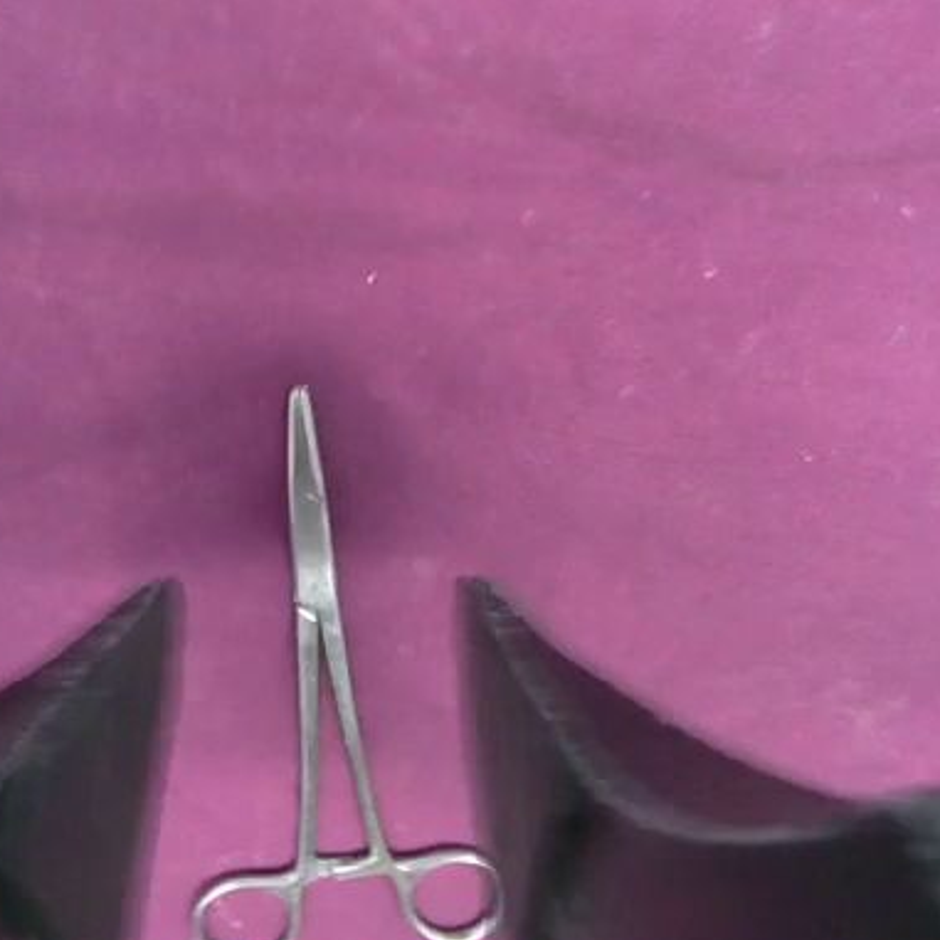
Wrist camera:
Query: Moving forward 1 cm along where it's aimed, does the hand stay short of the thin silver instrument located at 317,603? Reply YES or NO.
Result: YES
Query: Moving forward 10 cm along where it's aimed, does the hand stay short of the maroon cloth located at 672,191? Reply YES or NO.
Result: NO
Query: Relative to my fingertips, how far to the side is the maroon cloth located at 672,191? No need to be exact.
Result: right by 6 cm
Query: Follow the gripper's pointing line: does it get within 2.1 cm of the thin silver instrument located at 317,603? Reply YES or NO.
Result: NO
